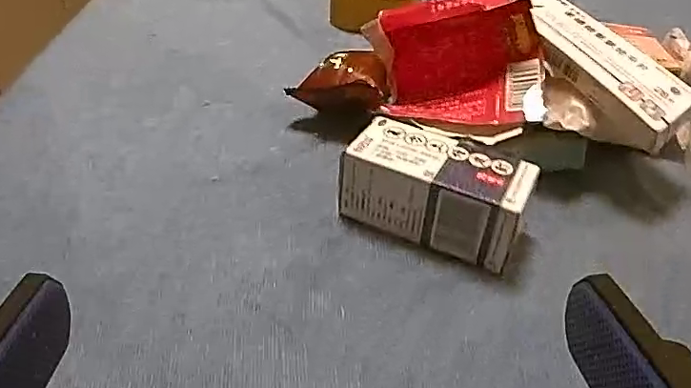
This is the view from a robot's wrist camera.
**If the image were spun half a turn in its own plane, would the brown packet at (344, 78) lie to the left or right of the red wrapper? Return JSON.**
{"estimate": "right"}

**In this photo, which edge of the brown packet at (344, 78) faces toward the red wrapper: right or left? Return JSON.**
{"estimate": "right"}

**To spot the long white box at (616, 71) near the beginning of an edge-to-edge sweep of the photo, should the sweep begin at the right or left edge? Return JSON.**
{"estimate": "right"}

